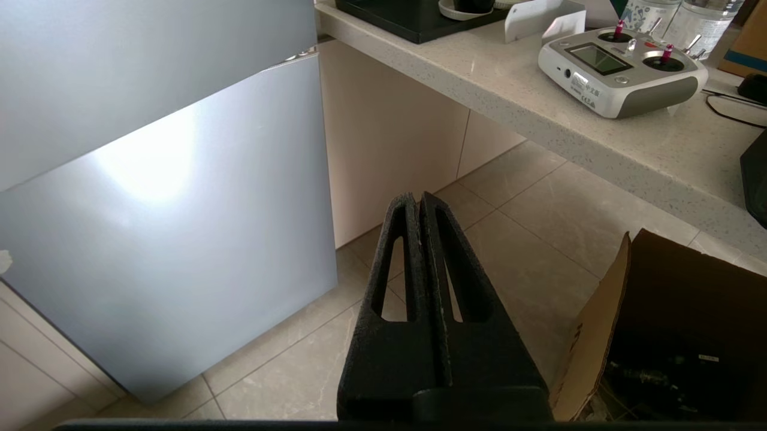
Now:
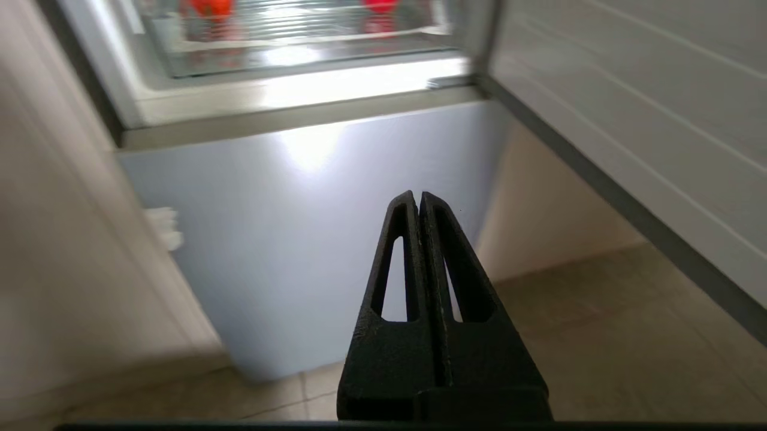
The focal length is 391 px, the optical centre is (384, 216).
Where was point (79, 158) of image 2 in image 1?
out of view
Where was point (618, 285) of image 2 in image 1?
[466, 211]
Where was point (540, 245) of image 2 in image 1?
[394, 192]
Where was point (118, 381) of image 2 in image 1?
out of view
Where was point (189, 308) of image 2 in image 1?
[49, 343]
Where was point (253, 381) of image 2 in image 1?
[152, 398]
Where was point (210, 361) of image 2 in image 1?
[96, 397]
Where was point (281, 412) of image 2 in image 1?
[191, 416]
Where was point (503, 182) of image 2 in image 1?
[340, 141]
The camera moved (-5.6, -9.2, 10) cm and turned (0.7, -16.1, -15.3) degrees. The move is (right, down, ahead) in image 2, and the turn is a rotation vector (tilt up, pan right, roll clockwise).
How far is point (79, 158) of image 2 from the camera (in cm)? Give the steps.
Match in image 1: out of view, so can't triangulate
Estimated depth ≈ 57.5 cm
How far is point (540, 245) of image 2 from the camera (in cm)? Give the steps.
Match in image 1: (394, 192)
Lens distortion: small
Corrected for the turn = (394, 192) rotated by (-0.7, 16.1, 15.3) degrees = (512, 215)
Shift in y = 215 - 245 = -30 px
Pixels from centre = 215 - 216 = -1 px
Depth = (focal length * move down - pixels from centre * move ahead) / shift = (391 * (-9.2) - (-1) * 10) / (-30) = (-3597.2 - (-10)) / (-30) = -3587.2 / (-30) = 119.6 cm
